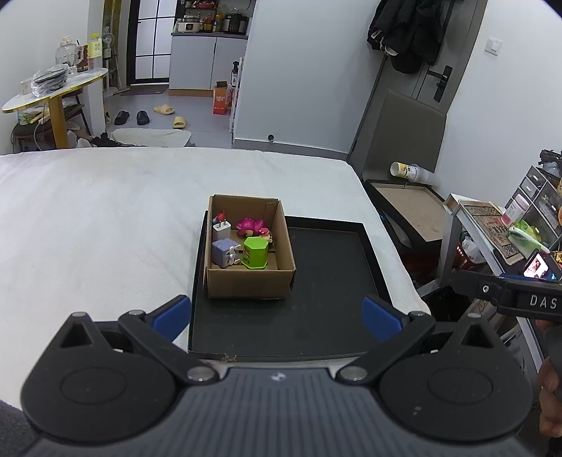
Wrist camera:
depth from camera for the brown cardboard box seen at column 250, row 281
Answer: 0.44 meters
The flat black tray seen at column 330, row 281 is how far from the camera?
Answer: 0.56 meters
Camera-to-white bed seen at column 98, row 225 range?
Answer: 0.54 meters
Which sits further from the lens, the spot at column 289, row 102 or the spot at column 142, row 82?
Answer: the spot at column 142, row 82
